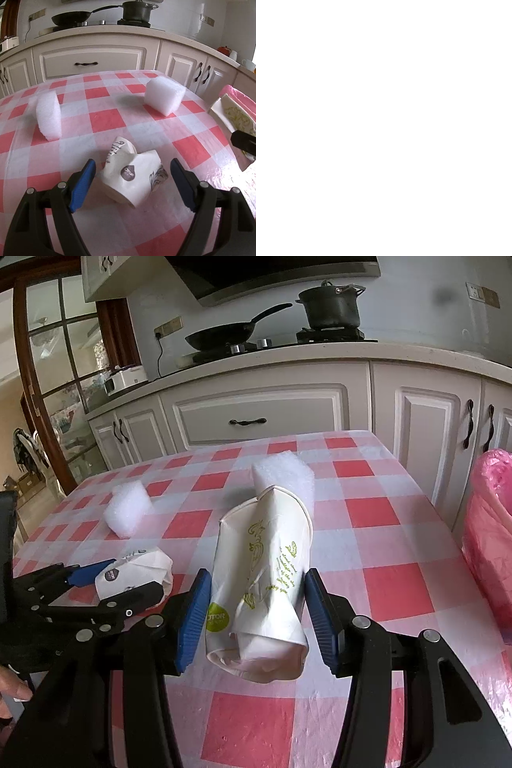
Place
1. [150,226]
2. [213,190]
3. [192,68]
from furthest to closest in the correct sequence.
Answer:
[192,68], [150,226], [213,190]

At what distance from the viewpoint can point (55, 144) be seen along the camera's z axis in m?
0.16

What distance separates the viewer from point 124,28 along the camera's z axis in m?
0.41

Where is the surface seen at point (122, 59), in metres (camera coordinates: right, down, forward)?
(-0.028, -0.348, 0.545)

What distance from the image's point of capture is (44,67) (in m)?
0.53

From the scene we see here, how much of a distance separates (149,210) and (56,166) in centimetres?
12.8

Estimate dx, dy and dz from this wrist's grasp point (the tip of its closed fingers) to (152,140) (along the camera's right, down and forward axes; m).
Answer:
(0.034, -0.017, 0.058)

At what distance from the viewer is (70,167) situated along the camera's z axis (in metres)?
0.14

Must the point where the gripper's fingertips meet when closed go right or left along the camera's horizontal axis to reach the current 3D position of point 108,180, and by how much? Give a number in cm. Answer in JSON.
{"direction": "left", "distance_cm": 2.1}

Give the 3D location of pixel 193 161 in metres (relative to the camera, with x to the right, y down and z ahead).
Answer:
(0.099, 0.051, 0.161)

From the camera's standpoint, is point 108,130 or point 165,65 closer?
point 108,130

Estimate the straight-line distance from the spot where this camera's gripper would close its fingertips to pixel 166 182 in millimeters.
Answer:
54

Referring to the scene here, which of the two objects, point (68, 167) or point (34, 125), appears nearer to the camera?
point (68, 167)

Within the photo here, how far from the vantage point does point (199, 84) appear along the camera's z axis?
621mm

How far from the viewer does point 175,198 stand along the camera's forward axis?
0.395 feet

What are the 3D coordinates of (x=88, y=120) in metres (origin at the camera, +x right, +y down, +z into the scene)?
(-0.070, -0.013, 0.209)

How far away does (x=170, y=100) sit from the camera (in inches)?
7.92

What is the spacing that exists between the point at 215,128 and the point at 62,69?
0.74 m

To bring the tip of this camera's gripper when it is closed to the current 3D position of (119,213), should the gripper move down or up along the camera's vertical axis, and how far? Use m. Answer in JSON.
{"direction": "down", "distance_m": 0.054}

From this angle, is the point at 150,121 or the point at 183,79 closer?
the point at 150,121

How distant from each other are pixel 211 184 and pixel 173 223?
8.4 cm

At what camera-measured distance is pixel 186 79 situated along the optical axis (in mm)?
611

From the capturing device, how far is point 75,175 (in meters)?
0.09

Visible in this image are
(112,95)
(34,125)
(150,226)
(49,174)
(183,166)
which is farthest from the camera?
(112,95)

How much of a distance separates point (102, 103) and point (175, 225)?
24.8cm

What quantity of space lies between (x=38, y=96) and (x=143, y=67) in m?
0.54

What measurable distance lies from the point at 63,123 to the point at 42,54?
0.62 meters
